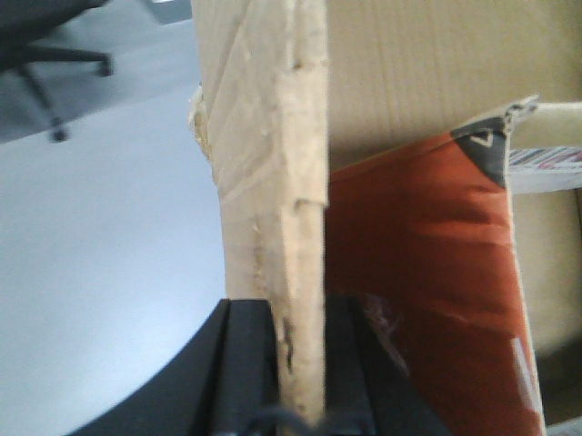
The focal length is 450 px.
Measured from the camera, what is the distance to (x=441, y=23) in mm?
308

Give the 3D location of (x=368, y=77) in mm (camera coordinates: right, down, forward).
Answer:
(58, -80, 298)

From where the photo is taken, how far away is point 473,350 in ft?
0.50

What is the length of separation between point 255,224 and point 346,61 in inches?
8.23

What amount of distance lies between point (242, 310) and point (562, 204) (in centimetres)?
30.2

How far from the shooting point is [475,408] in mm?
166

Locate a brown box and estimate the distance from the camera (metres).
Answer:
(274, 137), 0.097 metres

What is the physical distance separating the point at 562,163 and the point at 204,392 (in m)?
0.21

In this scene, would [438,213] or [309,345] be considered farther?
[438,213]

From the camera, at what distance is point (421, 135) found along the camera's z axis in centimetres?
29.5

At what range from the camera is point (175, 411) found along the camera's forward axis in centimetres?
6.8

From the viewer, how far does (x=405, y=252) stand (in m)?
0.18

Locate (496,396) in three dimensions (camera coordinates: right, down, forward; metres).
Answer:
(0.072, 0.066, 0.151)

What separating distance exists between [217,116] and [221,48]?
34 millimetres

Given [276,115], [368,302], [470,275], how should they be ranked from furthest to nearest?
[368,302] → [470,275] → [276,115]

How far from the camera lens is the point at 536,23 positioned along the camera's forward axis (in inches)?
12.60

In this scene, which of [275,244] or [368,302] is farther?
[368,302]

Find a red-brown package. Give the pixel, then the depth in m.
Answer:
(427, 272), 0.155 m

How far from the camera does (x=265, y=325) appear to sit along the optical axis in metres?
0.09
